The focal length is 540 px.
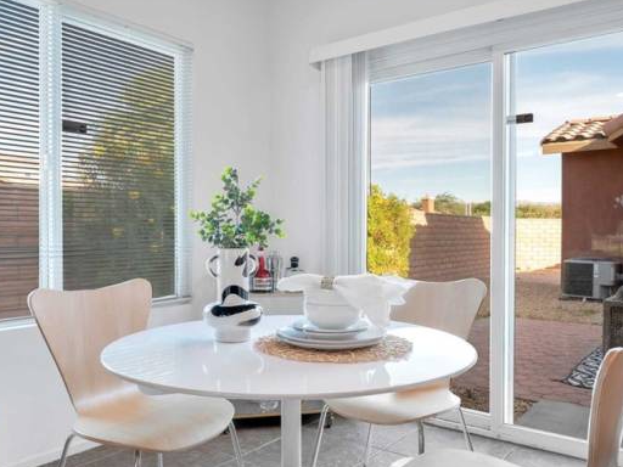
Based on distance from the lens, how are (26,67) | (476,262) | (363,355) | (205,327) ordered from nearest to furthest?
(363,355), (205,327), (26,67), (476,262)

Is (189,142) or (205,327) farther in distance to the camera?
(189,142)

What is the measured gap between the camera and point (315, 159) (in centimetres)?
368

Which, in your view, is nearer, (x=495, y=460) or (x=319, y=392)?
(x=319, y=392)

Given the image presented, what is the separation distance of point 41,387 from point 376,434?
177 cm

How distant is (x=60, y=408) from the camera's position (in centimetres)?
266

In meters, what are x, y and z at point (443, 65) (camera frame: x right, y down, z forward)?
(0.78, -0.99, 3.23)

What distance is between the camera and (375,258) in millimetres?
3501

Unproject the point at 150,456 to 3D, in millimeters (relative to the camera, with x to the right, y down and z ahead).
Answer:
(-814, 1128, 2660)

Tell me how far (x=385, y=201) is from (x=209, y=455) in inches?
73.0

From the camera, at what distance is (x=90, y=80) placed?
116 inches

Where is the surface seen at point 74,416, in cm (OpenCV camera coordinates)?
(-121, 94, 270)

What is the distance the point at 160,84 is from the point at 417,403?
2.42 m

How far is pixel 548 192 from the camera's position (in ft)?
9.47

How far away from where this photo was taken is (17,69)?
2598mm

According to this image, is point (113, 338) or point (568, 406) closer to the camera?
point (113, 338)

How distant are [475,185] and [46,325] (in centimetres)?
235

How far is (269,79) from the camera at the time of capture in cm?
396

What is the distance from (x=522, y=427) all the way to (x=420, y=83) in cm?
208

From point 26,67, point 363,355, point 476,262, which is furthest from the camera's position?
point 476,262

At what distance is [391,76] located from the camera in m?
3.44

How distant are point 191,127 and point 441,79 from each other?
1.57 meters

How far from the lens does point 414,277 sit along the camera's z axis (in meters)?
3.37
